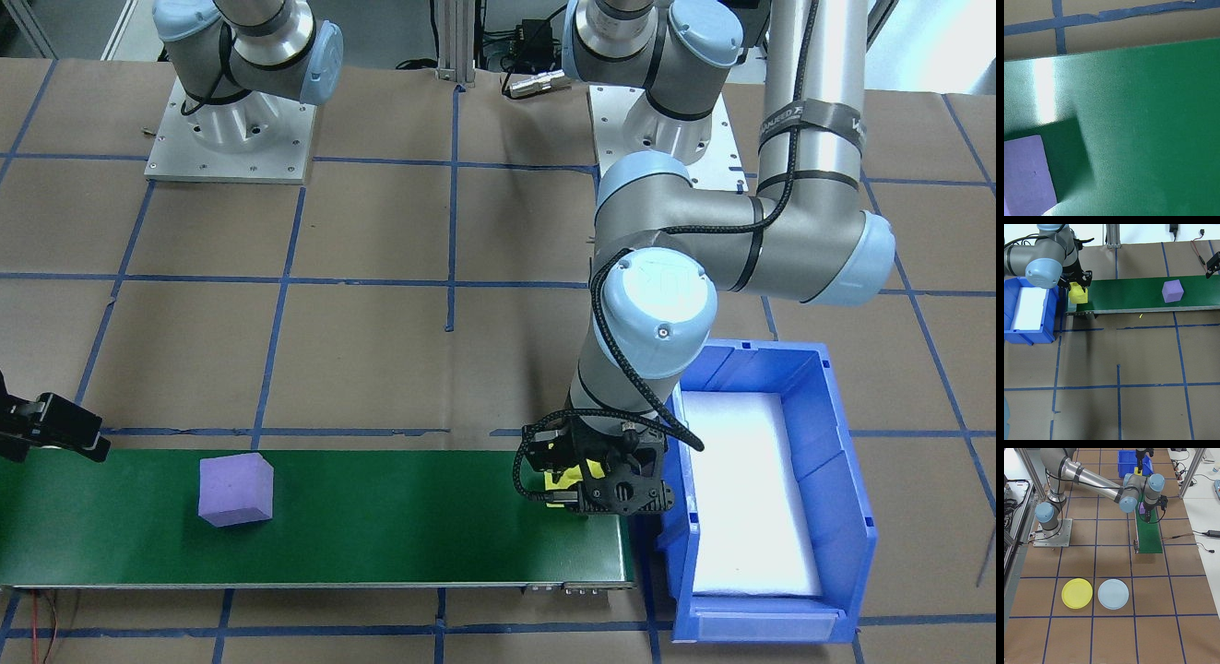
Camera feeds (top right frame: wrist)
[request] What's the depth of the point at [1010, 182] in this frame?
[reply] 230 mm.
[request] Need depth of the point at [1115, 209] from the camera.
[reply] 256 mm, roughly.
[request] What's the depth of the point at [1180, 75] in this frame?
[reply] It's 234 mm away.
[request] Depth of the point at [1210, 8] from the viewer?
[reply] The depth is 293 mm.
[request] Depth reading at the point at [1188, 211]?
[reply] It's about 239 mm away.
